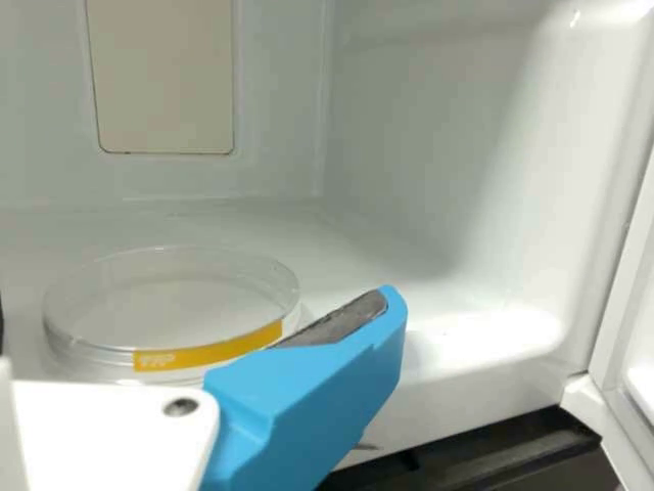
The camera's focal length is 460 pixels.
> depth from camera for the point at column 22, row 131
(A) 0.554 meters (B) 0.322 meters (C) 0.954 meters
(B) 0.322 meters
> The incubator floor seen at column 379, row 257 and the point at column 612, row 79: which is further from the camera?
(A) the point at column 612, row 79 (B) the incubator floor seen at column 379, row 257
(B) the incubator floor seen at column 379, row 257
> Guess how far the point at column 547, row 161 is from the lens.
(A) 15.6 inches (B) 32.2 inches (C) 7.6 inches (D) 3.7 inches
(C) 7.6 inches
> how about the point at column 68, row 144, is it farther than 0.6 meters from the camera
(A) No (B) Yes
(A) No
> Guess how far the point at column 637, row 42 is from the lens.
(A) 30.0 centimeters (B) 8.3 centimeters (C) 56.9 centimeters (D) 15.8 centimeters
(D) 15.8 centimeters
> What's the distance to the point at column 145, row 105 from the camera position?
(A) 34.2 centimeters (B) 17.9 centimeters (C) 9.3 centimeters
(A) 34.2 centimeters
